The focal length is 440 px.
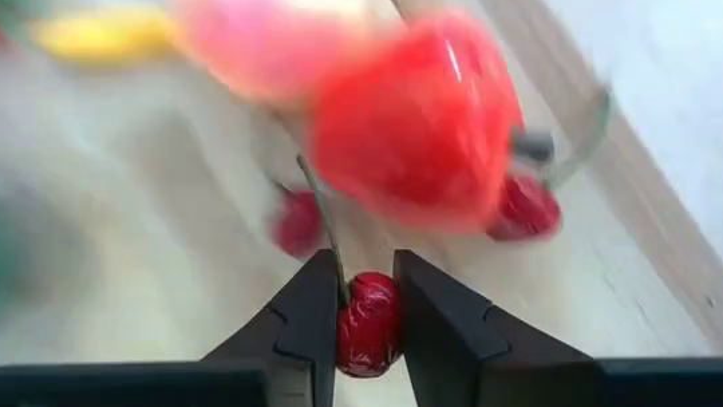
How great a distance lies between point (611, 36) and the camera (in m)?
0.152

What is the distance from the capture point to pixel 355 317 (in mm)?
89

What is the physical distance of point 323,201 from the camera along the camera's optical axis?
15.9 cm

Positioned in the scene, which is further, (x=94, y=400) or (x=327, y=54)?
(x=327, y=54)

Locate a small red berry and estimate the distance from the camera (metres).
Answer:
(368, 326), 0.089 metres

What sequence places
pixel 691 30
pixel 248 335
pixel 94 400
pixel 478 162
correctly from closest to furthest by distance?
pixel 94 400 → pixel 248 335 → pixel 478 162 → pixel 691 30

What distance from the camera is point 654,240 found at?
152 mm

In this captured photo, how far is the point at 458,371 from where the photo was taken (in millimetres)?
69

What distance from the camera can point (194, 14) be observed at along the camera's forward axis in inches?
4.83

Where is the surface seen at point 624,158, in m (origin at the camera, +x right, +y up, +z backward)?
(0.089, 0.015, -0.153)

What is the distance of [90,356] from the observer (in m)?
0.166

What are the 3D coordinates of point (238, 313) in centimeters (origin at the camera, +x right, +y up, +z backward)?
(-4.6, -4.1, -16.2)

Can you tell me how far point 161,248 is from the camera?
163 millimetres

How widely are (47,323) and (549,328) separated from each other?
0.625 feet

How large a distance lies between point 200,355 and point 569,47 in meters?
0.174

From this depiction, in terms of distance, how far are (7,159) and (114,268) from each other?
6.4cm

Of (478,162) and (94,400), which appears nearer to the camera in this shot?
(94,400)

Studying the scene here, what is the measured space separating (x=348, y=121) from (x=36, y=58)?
0.470ft
